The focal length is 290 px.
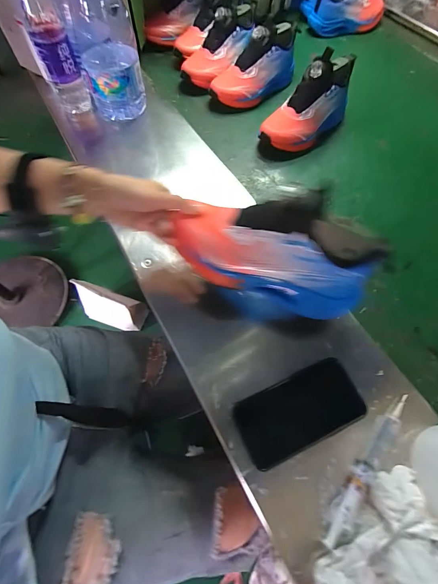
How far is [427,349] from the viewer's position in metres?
0.43

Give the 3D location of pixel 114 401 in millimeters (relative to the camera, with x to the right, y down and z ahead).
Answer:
(-170, 172, 502)

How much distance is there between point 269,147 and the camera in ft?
1.91

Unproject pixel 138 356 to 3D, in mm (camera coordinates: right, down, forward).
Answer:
(-146, 110, 549)

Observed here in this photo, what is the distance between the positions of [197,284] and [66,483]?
1.092 ft

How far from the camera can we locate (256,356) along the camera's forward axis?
41.1cm

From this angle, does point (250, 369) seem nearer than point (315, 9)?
Yes

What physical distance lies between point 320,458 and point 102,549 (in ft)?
1.01

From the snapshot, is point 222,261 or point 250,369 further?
point 250,369

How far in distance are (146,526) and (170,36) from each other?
1.02m

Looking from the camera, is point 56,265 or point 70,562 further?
point 56,265

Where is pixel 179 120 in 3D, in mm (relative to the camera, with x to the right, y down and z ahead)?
(-83, -372, 595)

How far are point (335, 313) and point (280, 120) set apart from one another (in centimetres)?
42.7

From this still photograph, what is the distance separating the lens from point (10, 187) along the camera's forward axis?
325 millimetres

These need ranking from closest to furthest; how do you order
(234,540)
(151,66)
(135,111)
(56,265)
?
(234,540) → (135,111) → (151,66) → (56,265)

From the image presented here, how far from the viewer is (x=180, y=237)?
0.35 meters

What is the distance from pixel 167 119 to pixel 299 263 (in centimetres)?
48.4

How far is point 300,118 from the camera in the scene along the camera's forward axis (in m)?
0.56

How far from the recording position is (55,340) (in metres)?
0.52

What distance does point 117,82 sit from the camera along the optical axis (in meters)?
0.50

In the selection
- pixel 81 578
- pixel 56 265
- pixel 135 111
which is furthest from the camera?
pixel 56 265

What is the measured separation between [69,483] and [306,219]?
0.47 metres

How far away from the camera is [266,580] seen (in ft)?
2.50
